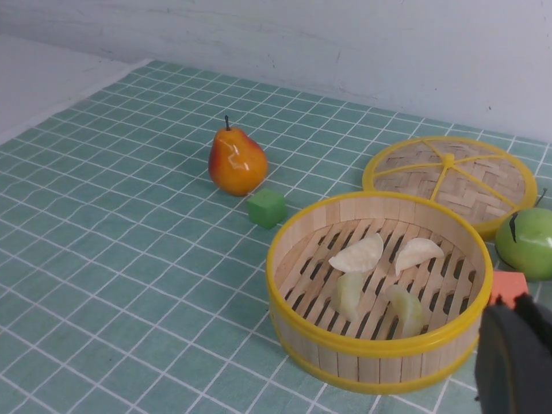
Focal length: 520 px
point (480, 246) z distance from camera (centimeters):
50.7
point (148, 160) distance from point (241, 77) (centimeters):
30.9
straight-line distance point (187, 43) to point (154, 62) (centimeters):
13.3
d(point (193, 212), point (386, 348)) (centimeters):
37.6
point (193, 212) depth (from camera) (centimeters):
72.2
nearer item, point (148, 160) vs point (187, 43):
point (148, 160)
